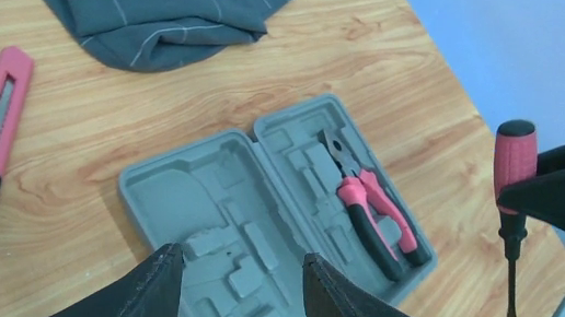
[request] On the screen, which way vertically is the grey cloth located at column 147, row 4 from the grey case located at column 250, row 202? Up or down?
Options: up | down
[reply] up
[request] To get to the grey case located at column 250, row 202, must the grey cloth located at column 147, row 4 move right or left in the picture?
Options: right | left
[reply] right
[request] Will moving the gripper forward by 0.08 m overshoot the grey case located at column 250, row 202 at the fingertips?
Options: Yes | No
[reply] No
